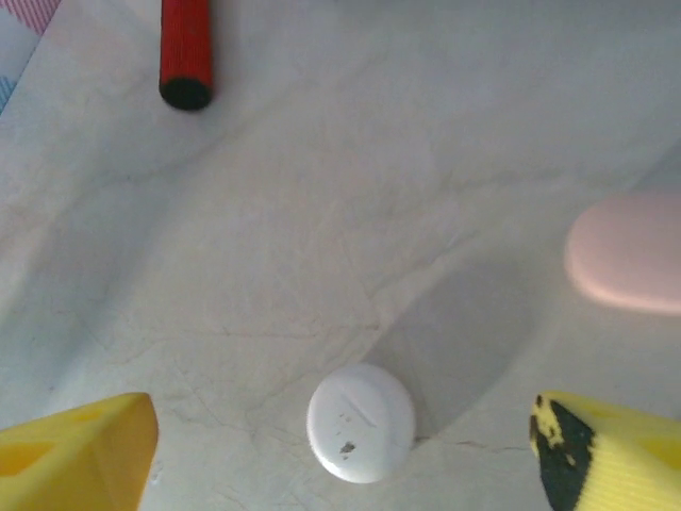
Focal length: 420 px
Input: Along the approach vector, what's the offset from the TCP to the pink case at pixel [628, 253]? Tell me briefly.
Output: Around 2.6 inches to go.
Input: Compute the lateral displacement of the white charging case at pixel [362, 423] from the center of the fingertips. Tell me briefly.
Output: Approximately 0.4 inches right.
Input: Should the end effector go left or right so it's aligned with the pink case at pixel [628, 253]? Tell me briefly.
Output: My answer: right.
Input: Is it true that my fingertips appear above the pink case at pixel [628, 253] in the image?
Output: No.
